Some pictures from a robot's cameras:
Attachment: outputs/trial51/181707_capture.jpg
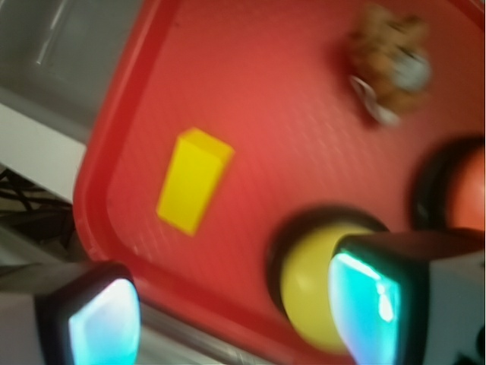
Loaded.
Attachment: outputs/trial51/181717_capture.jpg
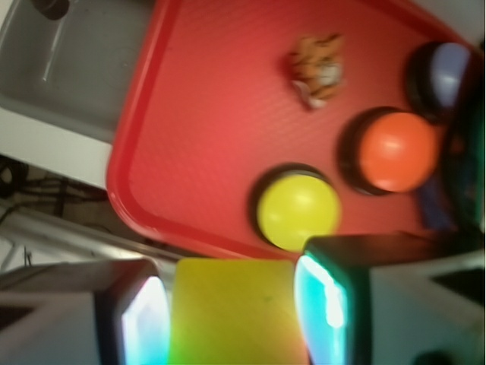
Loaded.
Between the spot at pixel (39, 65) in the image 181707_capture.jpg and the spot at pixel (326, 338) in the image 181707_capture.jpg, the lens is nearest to the spot at pixel (326, 338) in the image 181707_capture.jpg.
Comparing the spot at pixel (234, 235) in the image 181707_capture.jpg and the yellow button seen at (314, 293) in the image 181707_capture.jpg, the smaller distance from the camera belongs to the yellow button seen at (314, 293) in the image 181707_capture.jpg.
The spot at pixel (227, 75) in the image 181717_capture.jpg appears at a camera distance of 22.8 cm.
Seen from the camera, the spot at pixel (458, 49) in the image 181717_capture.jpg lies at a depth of 20.2 cm.
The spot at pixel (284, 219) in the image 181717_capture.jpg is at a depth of 21.8 cm.
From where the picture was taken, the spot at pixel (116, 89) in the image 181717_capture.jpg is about 23.8 cm away.
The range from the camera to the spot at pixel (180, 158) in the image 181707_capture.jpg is 15.0 cm.
